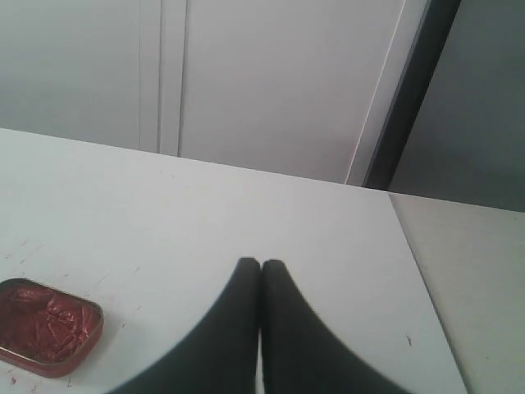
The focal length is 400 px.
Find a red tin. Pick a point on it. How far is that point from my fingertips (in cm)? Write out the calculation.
Where the fingertips would meet: pixel (266, 292), depth: about 12.0 cm
Red tin: pixel (45, 324), depth: about 44.3 cm
Ahead = object depth - fingertip depth = 44.3 - 12.0 = 32.3 cm
Right of the fingertips: about -23.6 cm
Down from the fingertips: about 12.5 cm
Straight-line distance = sqrt(ahead^2 + right^2 + down^2) = sqrt(32.3^2 + (-23.6)^2 + 12.5^2) = 41.9 cm
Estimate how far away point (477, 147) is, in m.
0.86
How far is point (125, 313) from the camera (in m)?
0.48
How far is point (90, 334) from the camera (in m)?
0.42
